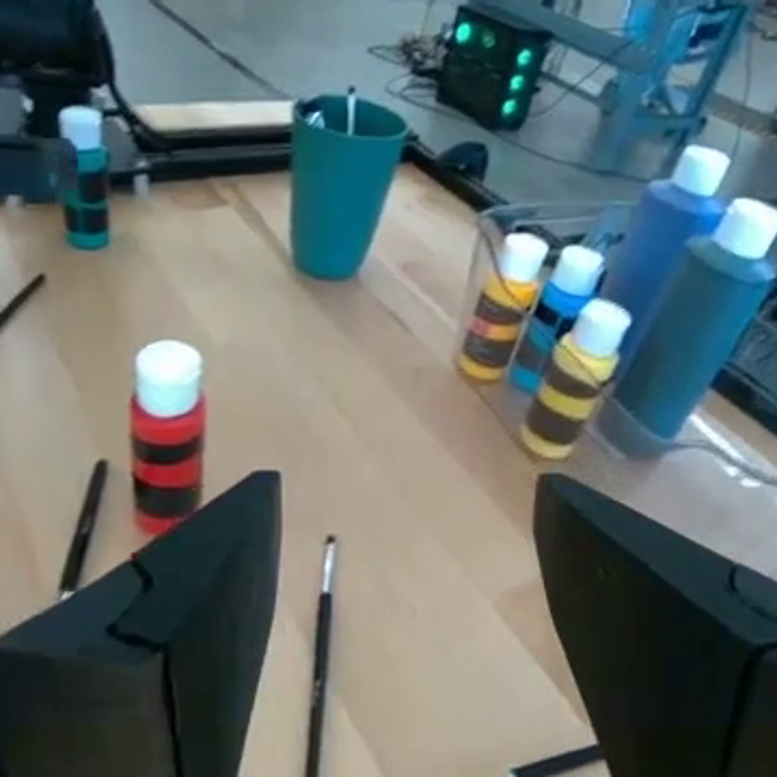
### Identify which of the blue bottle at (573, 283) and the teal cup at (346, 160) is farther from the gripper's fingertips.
The teal cup

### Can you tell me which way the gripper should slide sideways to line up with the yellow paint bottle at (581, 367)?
Right

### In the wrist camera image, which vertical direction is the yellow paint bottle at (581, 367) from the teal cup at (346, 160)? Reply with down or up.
Down

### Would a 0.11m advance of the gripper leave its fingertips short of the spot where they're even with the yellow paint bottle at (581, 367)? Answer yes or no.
Yes

